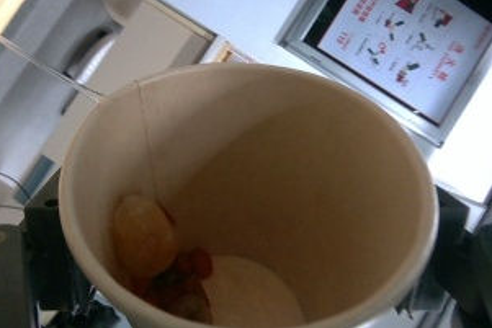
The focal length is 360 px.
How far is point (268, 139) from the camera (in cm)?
11.3
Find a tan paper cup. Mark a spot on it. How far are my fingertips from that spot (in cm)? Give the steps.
Where the fingertips would meet: at (224, 162), depth ≈ 11.2 cm
Tan paper cup: at (283, 170), depth ≈ 11.7 cm
Ahead = object depth - fingertip depth = 11.7 - 11.2 = 0.5 cm
Right of the fingertips ≈ 2.0 cm
Down from the fingertips ≈ 0.3 cm
Distance = √(ahead² + right² + down²) = √(0.5² + 2.0² + 0.3²) = 2.1 cm
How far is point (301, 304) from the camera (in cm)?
12.6
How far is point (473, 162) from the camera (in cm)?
147.4
